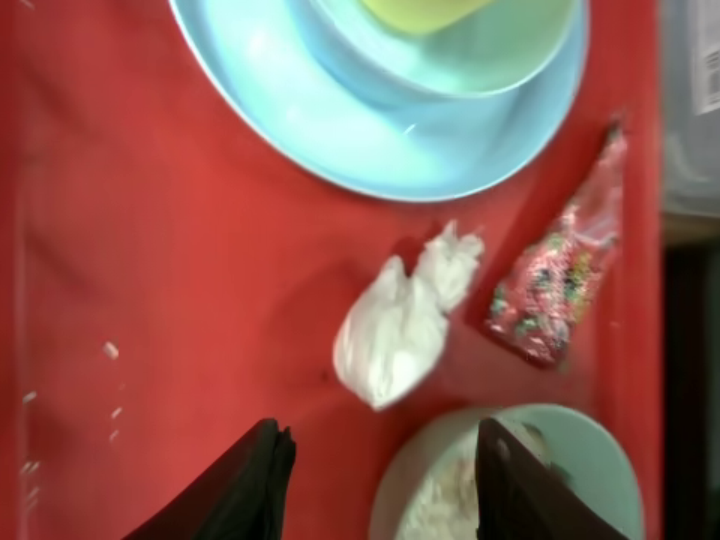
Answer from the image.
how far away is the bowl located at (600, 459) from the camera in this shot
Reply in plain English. From where the picture was taken, the bowl located at (600, 459) is about 7.5 inches away.
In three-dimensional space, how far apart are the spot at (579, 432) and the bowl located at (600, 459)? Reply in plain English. Between the spot at (579, 432) and the bowl located at (600, 459), the distance is 0.7 inches.
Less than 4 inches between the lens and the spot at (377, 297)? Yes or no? No.
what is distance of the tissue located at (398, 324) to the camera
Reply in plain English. The tissue located at (398, 324) lies at roughly 7.1 inches from the camera.
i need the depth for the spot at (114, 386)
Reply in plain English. The depth of the spot at (114, 386) is 6.9 inches.
